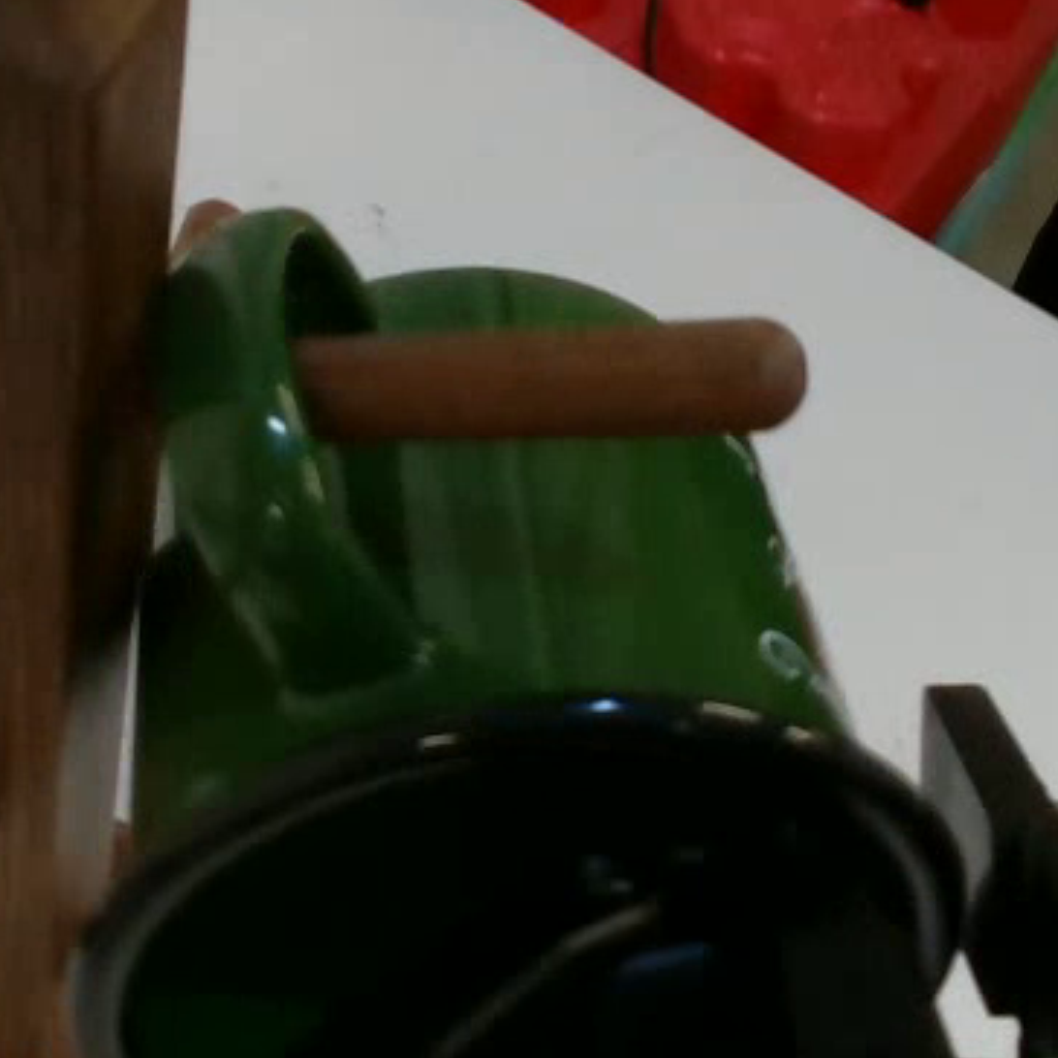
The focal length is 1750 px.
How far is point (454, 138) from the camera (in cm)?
62.0
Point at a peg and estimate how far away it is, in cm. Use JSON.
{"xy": [553, 379], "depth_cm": 14.0}
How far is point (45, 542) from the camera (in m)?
0.162
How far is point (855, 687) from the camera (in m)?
0.510
